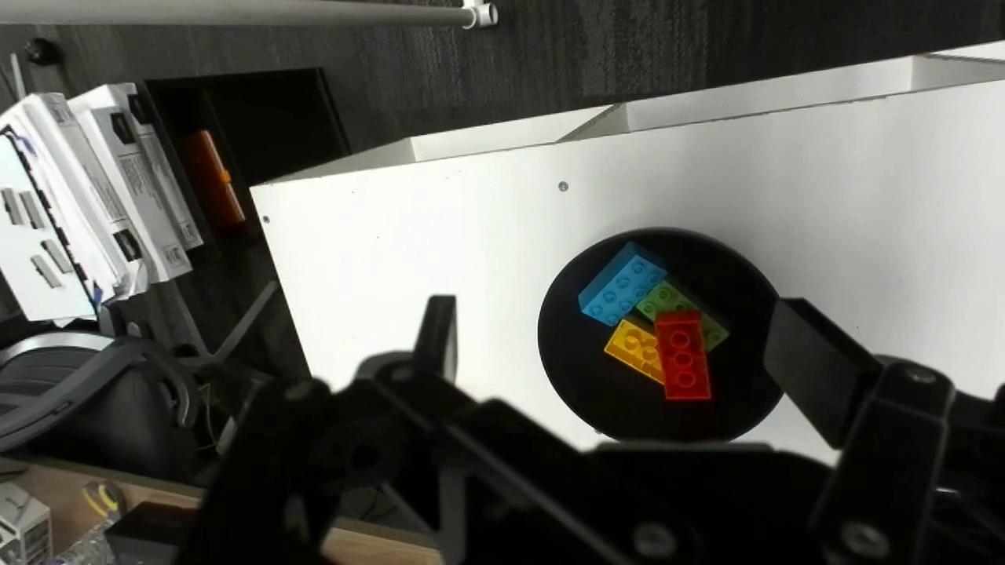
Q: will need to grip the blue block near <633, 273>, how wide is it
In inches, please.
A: 1.3 in.
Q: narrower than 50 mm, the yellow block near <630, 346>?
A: Yes.
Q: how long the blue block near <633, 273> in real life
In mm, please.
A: 61 mm.
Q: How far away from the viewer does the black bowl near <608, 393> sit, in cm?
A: 45.1 cm.
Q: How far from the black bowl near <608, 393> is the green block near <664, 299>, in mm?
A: 93 mm.
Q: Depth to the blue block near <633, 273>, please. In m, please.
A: 0.386 m.
